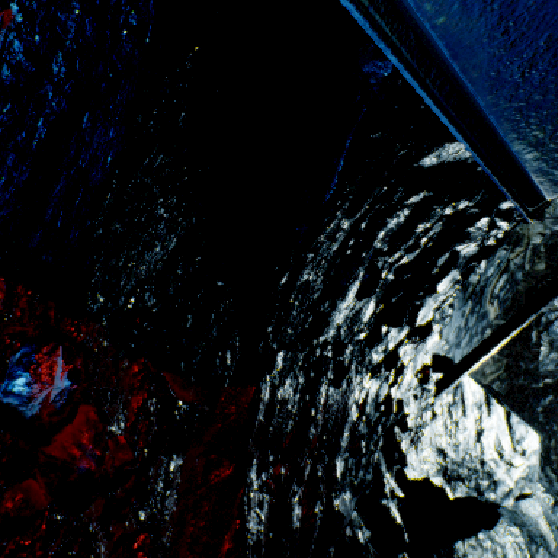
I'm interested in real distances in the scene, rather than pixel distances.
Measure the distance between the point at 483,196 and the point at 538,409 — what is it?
38.9 feet

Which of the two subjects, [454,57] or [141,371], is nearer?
[454,57]

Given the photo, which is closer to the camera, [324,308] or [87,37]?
[87,37]

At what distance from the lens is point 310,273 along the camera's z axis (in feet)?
10.0

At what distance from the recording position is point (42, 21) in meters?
1.31

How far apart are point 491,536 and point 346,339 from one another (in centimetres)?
969

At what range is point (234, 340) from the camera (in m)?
2.93

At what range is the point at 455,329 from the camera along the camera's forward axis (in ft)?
31.9

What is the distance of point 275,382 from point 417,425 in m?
4.93

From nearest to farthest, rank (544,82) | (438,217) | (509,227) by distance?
(544,82) → (438,217) → (509,227)

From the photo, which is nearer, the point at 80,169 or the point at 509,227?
the point at 80,169

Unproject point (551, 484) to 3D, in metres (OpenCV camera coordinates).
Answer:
(6.72, 4.96, 12.10)

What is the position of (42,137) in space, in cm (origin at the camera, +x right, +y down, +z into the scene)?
(-74, -45, 142)

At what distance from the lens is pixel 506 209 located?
13.4 ft

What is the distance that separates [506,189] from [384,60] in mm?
1167

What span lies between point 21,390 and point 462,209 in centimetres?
345

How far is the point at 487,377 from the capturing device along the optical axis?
13862mm

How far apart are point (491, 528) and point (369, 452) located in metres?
7.62

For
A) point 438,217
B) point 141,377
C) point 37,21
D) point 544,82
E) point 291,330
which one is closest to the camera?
point 544,82

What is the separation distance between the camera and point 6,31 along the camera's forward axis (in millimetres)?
1281

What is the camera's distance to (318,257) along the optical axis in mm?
3068

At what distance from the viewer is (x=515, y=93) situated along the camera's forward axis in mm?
1232

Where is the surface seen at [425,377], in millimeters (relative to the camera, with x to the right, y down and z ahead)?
(1804, 1168, 5893)
